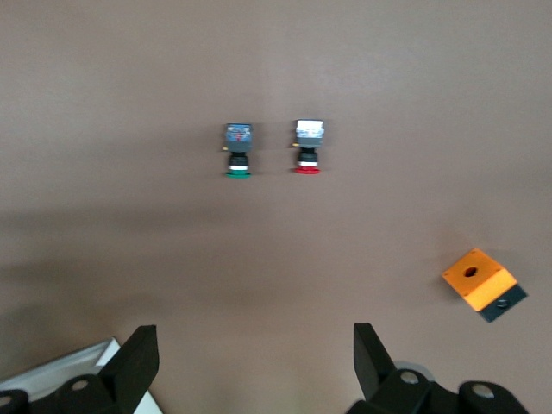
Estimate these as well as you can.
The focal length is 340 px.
What's the 3D distance the surface at [502, 334] to the orange box @ [483, 282]?
=> 0.196 m
Tell me how far into the scene the surface at [272, 85] sits, measured from the camera.
=> 0.479 m
Tell me the distance between the surface at [92, 81] and the surface at [272, 85].
=> 0.258 m
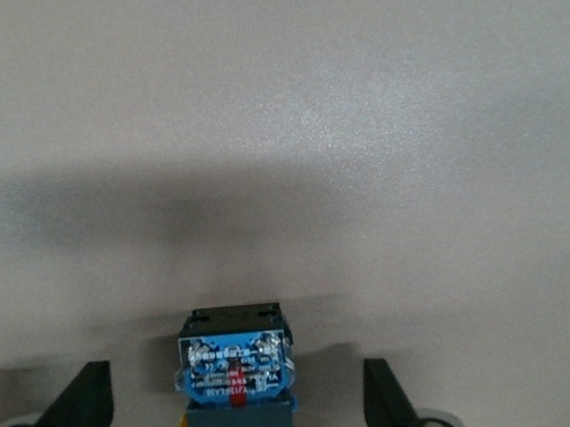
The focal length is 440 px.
What's the 3D distance the surface at [506, 52] to the brown table @ [265, 85]?
=> 0.088 m
Tell me how far into the scene the surface at [506, 52] sits, measured from the camera.
=> 0.160 m
Tell me the distance between the surface at [205, 424] and the surface at [39, 149].
=> 0.110 m
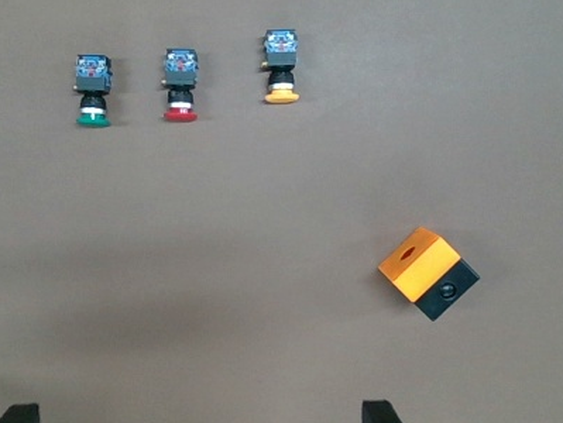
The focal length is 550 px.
What's the 3D distance the surface at [490, 55] to the yellow button @ [278, 65]?
=> 0.250 m
Tell me how far into the scene the yellow button @ [278, 65] sits, measured from the camera.
=> 0.617 m
Tell me the distance between the surface at [268, 172] and the surface at [490, 116].
=> 0.270 m
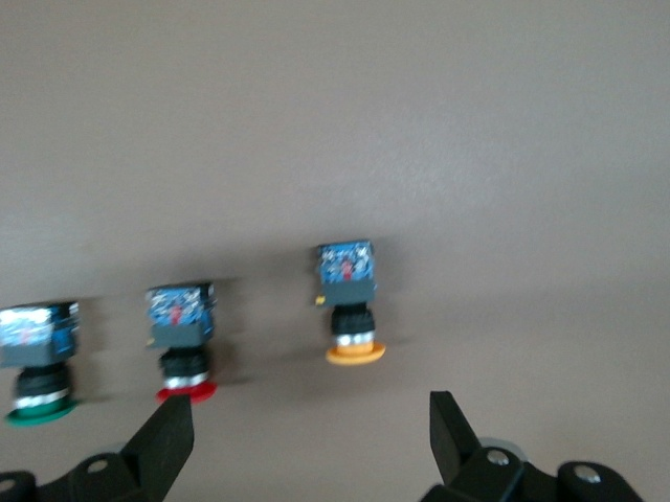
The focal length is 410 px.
What's the 3D distance the surface at [473, 18] to the button @ [351, 301]?
=> 0.208 m
Tell me how far into the scene the button @ [351, 301] sits, measured from the camera.
=> 0.261 m
Tell me the distance between the surface at [455, 289] and the surface at [585, 153].
=> 0.129 m
